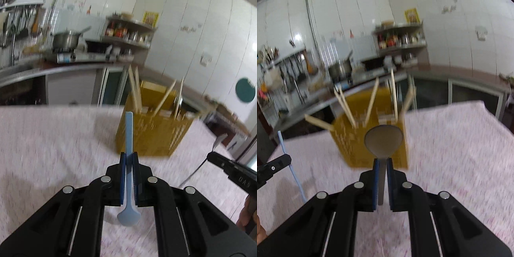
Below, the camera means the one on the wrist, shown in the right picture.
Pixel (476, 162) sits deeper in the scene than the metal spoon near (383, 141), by 10.1cm.
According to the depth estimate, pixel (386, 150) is 11.7cm from the camera.
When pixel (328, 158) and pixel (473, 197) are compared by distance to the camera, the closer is pixel (473, 197).
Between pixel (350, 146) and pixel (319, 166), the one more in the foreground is pixel (350, 146).
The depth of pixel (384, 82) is 115.6cm.
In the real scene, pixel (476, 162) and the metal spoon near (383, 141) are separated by 24.7cm, point to point.
